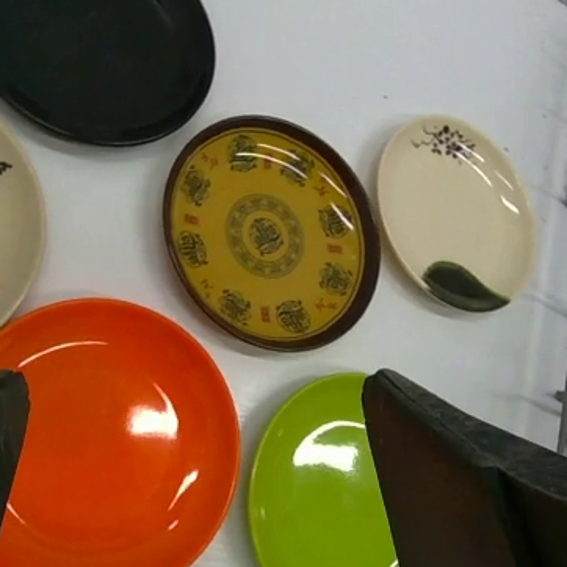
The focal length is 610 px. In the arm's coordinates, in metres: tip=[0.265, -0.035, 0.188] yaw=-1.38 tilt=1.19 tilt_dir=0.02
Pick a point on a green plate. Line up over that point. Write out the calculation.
Green plate: at (325, 509)
Going straight down, the gripper lands at: (66, 431)
Gap right in the picture ≈ 0.151 m
Gap up in the picture ≈ -0.041 m
Picture right, in the arm's axes = (cos(yaw), sin(yaw)) = (cos(-1.38), sin(-1.38)) = (0.190, -0.982)
Picture up, in the arm's axes = (-sin(yaw), cos(yaw)) = (0.982, 0.190)
Move = gap right × picture right + gap up × picture up = 0.151 × (0.190, -0.982) + (-0.041) × (0.982, 0.190) = (-0.012, -0.156) m
Target = tip + move = (0.265, -0.035) + (-0.012, -0.156) = (0.253, -0.191) m
Length of the move = √((-0.012)² + (-0.156)²) = 0.156 m
Lined up to begin with (within 0.02 m)? 0.156 ≥ 0.02, so no
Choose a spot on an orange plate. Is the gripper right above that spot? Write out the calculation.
Orange plate: at (113, 455)
Going straight down, the gripper lands at: (66, 431)
Gap right in the picture ≈ 0.024 m
Gap up in the picture ≈ -0.012 m
Picture right, in the arm's axes = (cos(yaw), sin(yaw)) = (cos(-1.38), sin(-1.38)) = (0.190, -0.982)
Picture up, in the arm's axes = (-sin(yaw), cos(yaw)) = (0.982, 0.190)
Move = gap right × picture right + gap up × picture up = 0.024 × (0.190, -0.982) + (-0.012) × (0.982, 0.190) = (-0.007, -0.026) m
Target = tip + move = (0.265, -0.035) + (-0.007, -0.026) = (0.258, -0.061) m
Length of the move = √((-0.007)² + (-0.026)²) = 0.027 m
Lined up (within 0.02 m)? 0.027 ≥ 0.02, so no
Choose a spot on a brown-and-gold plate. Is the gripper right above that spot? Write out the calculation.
Brown-and-gold plate: at (270, 231)
Going straight down, the gripper lands at: (66, 431)
Gap right in the picture ≈ 0.117 m
Gap up in the picture ≈ 0.126 m
Picture right, in the arm's axes = (cos(yaw), sin(yaw)) = (cos(-1.38), sin(-1.38)) = (0.190, -0.982)
Picture up, in the arm's axes = (-sin(yaw), cos(yaw)) = (0.982, 0.190)
Move = gap right × picture right + gap up × picture up = 0.117 × (0.190, -0.982) + 0.126 × (0.982, 0.190) = (0.146, -0.091) m
Target = tip + move = (0.265, -0.035) + (0.146, -0.091) = (0.411, -0.126) m
Length of the move = √(0.146² + (-0.091)²) = 0.172 m
Lined up (within 0.02 m)? 0.172 ≥ 0.02, so no
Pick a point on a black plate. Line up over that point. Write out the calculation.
Black plate: at (86, 27)
Going straight down, the gripper lands at: (66, 431)
Gap right in the picture ≈ -0.005 m, ignoring height (the point only appears right of the landing spot because of the viewpoint)
Gap up in the picture ≈ 0.230 m
Picture right, in the arm's axes = (cos(yaw), sin(yaw)) = (cos(-1.38), sin(-1.38)) = (0.190, -0.982)
Picture up, in the arm's axes = (-sin(yaw), cos(yaw)) = (0.982, 0.190)
Move = gap right × picture right + gap up × picture up = -0.005 × (0.190, -0.982) + 0.230 × (0.982, 0.190) = (0.225, 0.049) m
Target = tip + move = (0.265, -0.035) + (0.225, 0.049) = (0.490, 0.014) m
Length of the move = √(0.225² + 0.049²) = 0.230 m
Lined up to begin with (within 0.02 m)? 0.230 ≥ 0.02, so no
